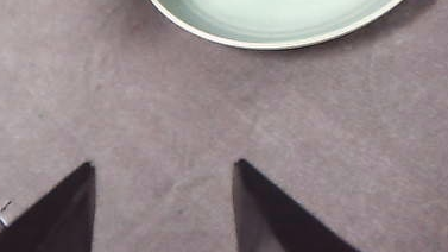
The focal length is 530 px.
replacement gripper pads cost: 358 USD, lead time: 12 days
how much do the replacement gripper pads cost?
The replacement gripper pads cost 358 USD.
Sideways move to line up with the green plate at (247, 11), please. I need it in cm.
right by 5.4
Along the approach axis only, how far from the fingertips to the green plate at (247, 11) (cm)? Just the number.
21.7
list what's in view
A pale green dish with a cream rim, two dark gripper fingers, a small shiny bit at the left edge and a greyish-brown surface.
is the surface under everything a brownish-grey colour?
yes, brownish-grey
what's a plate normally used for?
serving or holding food
